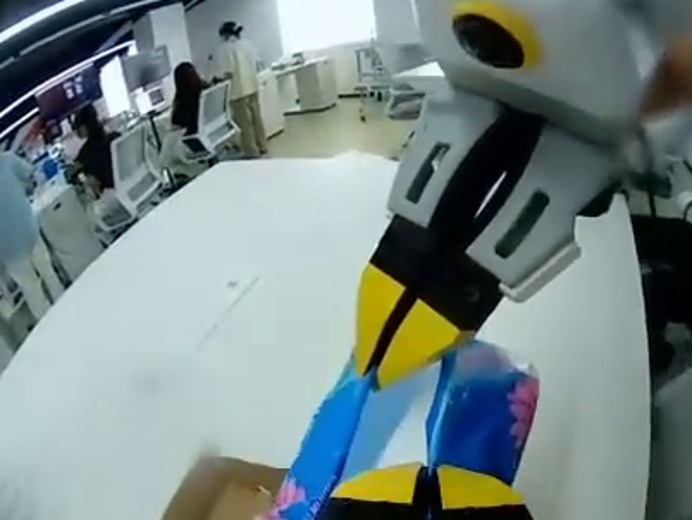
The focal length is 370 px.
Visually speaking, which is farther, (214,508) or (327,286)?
(327,286)

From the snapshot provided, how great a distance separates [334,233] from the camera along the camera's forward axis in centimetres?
63.3

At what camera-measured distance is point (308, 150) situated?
3293mm

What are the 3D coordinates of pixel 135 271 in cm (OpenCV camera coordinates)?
(-47.3, 1.1, 70.8)

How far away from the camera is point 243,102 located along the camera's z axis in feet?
10.208

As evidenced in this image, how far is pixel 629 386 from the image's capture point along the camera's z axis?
0.925 ft

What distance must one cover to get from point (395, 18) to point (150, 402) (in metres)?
4.652

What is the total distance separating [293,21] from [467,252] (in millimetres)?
5351

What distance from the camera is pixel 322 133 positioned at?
3657mm

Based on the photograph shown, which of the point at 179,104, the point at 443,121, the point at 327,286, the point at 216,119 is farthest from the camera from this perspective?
the point at 216,119

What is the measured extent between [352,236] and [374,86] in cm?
396.1

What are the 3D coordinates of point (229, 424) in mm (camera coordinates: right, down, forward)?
(-141, 179, 370)

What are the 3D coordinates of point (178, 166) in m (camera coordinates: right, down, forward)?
(-1.435, -0.790, 2.748)

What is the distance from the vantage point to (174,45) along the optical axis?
15.027 ft

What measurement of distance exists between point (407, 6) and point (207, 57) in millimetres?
3163

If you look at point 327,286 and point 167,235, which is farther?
point 167,235

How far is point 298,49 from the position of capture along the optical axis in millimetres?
4412

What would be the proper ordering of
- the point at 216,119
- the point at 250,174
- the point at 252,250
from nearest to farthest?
the point at 252,250, the point at 250,174, the point at 216,119

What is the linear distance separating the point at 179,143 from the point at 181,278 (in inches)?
99.30

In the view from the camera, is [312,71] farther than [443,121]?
Yes

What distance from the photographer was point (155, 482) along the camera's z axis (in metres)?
0.322

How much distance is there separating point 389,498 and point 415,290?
7.3 centimetres

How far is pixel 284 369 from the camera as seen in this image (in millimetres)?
417
